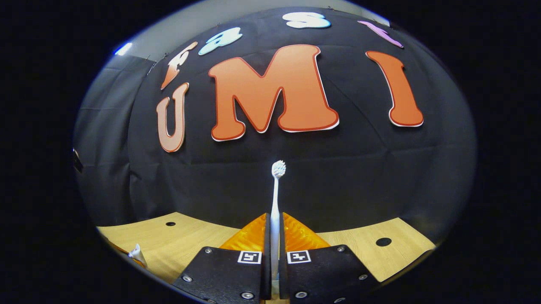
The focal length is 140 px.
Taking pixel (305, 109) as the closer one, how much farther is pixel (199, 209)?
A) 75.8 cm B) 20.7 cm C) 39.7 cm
B)
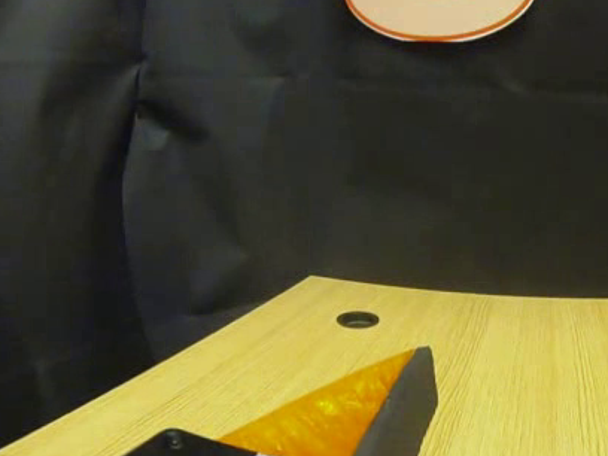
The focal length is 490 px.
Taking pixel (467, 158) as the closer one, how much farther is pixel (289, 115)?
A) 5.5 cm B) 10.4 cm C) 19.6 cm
B)
